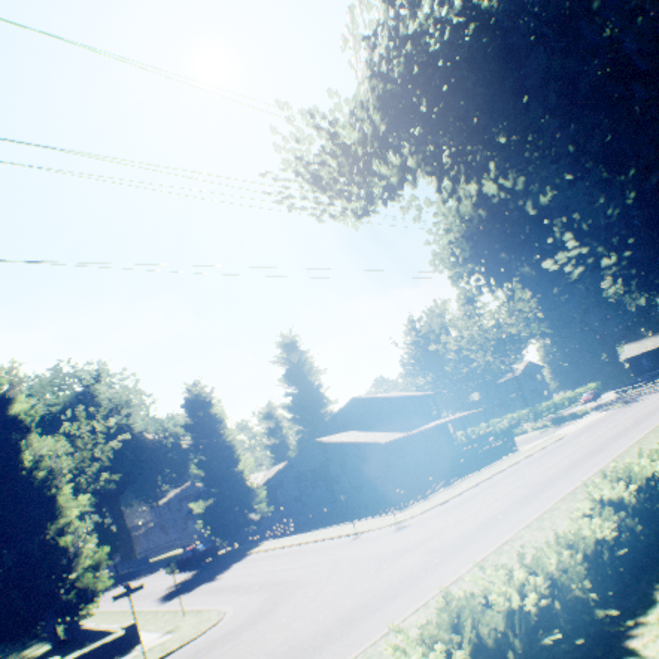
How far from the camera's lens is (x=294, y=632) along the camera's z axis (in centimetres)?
1255

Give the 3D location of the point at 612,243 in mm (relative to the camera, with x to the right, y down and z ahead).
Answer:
(6927, -2043, 11360)

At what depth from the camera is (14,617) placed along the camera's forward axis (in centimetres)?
2410

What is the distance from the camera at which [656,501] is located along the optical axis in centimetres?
1019

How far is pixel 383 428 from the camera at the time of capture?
47.7 metres

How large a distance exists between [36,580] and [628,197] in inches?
1191

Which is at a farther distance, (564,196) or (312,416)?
(312,416)

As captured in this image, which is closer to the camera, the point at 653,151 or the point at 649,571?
the point at 649,571

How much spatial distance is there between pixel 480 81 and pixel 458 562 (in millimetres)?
12394

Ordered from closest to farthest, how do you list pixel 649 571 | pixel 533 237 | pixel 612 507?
pixel 649 571
pixel 612 507
pixel 533 237

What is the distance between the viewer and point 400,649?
6.05 metres

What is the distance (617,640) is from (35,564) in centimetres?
2739

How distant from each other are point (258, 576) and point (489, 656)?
66.8 feet

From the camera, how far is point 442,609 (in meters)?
6.80

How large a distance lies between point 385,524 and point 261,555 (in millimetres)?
11050

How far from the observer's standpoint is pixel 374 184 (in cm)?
1276

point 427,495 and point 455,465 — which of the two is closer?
point 427,495

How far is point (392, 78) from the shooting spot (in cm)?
1175

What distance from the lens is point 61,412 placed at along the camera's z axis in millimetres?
67425

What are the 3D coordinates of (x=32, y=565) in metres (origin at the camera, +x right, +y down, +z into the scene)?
(-15.01, 12.15, 24.49)

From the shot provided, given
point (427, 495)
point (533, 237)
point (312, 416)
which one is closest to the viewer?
point (533, 237)

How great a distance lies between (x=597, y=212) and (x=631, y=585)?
23.5 feet

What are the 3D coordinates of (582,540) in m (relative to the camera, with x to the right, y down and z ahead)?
(5.11, 4.27, 8.86)
